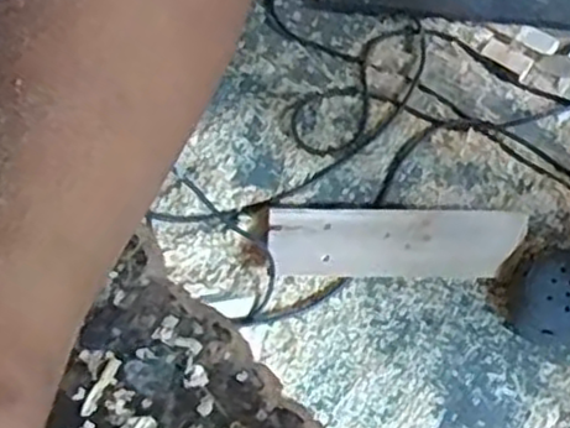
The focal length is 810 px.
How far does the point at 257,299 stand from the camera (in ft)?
3.566

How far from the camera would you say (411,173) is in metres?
1.158

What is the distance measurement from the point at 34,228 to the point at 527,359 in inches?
35.86

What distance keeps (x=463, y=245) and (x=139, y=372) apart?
85.1 cm

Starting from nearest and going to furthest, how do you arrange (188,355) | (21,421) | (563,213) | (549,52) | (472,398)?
1. (21,421)
2. (188,355)
3. (472,398)
4. (563,213)
5. (549,52)

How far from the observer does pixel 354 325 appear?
1.066 m

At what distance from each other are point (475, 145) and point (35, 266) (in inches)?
40.19

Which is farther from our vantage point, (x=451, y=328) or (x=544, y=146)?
(x=544, y=146)

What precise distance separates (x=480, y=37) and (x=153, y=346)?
3.476 ft

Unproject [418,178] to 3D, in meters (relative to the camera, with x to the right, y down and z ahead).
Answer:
(0.192, -0.051, 1.154)

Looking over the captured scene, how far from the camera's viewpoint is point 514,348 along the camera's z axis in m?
1.028

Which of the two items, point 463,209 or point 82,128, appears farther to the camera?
point 463,209

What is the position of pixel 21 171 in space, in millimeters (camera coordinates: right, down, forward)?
(-68, -11, 213)

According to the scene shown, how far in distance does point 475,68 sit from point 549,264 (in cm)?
35.6

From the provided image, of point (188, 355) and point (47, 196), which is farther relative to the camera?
point (188, 355)

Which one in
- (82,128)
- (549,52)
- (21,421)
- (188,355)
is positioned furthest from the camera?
(549,52)

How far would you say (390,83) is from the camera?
122.8cm

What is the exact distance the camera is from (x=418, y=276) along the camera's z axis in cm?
108.0

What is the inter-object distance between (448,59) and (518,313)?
0.428 meters

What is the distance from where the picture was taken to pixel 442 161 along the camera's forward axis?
1.161 metres

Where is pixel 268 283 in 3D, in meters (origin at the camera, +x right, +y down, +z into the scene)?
(-0.021, 0.094, 1.089)

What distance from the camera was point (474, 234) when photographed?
3.608ft

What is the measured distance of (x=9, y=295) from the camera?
205 millimetres
